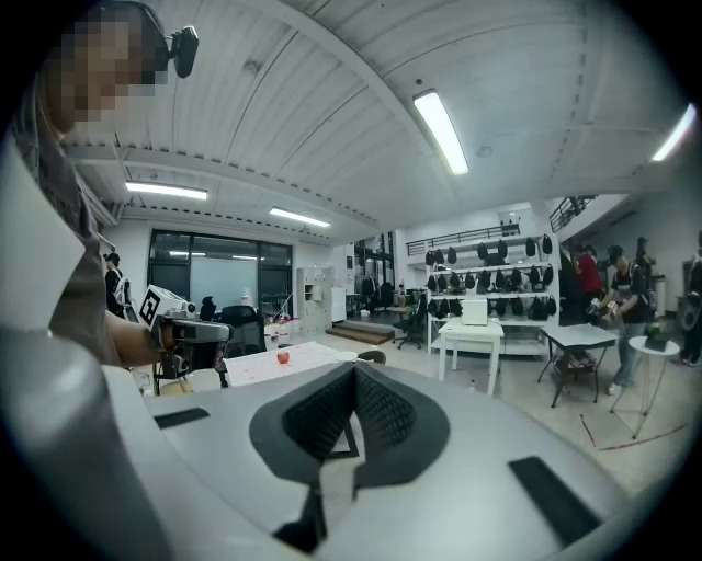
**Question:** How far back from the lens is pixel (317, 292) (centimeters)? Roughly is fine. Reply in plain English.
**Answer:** The camera sees pixel (317, 292) at a depth of 432 centimeters.

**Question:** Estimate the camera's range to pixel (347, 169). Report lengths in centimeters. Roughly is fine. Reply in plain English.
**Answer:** The depth of pixel (347, 169) is 209 centimeters.

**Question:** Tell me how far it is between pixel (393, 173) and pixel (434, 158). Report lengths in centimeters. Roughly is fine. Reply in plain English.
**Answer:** The distance separating pixel (393, 173) and pixel (434, 158) is roughly 73 centimeters.

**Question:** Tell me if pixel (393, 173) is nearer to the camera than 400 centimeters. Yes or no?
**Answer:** Yes

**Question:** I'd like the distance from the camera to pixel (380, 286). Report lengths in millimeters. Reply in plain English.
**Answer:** Along the camera's viewing axis, pixel (380, 286) is 6293 millimeters out.

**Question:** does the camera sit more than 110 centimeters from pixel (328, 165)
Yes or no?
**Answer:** Yes

